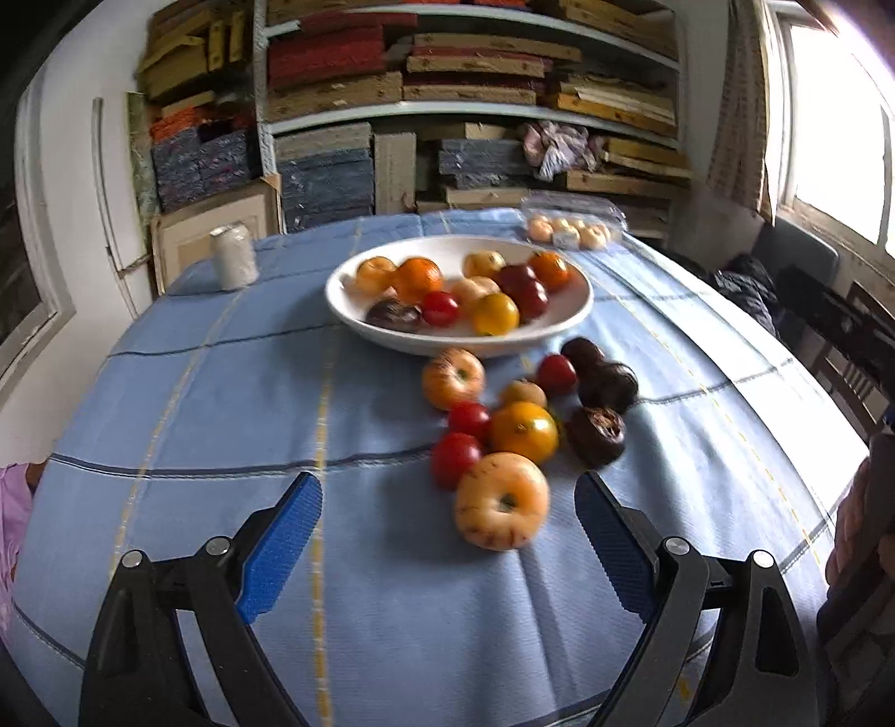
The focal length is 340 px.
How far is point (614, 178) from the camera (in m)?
1.151
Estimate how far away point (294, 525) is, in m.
0.087
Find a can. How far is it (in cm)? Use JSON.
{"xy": [234, 258], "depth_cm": 37.9}
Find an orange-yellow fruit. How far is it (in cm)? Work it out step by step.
Position in the image: (524, 432)
Edges: (489, 419), (559, 440)
Size in pixels = sqrt((559 - 489)^2 + (440 - 419)^2) = 73 px
Physical size: about 4.0 cm
Distance from the camera = focal length * physical size / size in pixels = 340 * 4.0 / 73 = 18.6 cm
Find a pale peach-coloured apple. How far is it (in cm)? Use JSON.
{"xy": [502, 501], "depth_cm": 14.7}
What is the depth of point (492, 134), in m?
1.181
